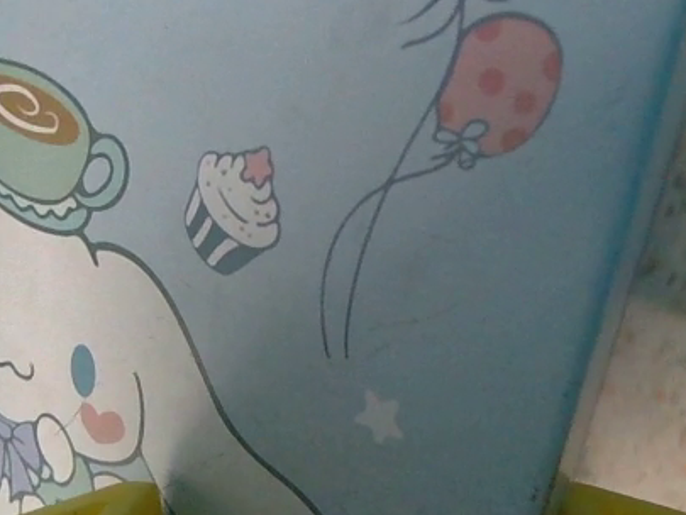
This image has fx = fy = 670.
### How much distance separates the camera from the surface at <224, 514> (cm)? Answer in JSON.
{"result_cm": 8.9}

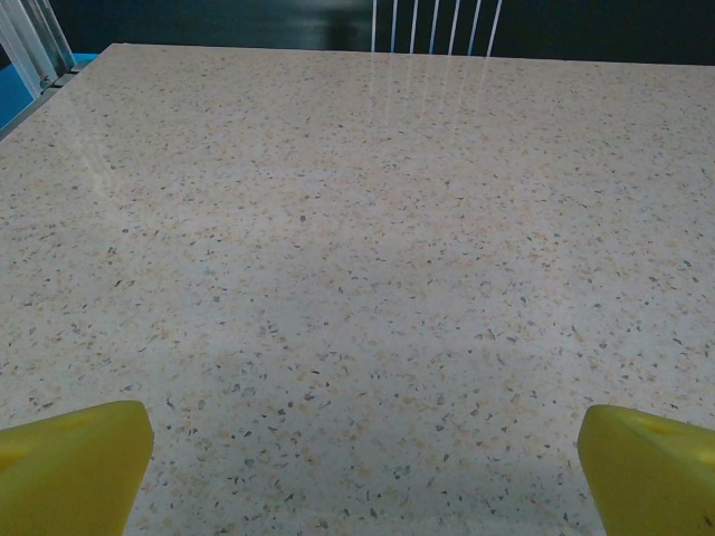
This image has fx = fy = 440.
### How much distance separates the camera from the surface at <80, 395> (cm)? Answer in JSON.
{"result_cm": 17.6}

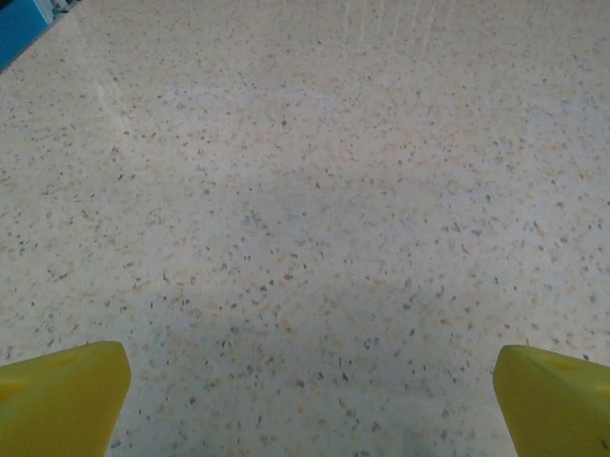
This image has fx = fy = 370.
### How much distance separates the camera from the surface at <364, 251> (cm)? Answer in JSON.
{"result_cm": 17.6}

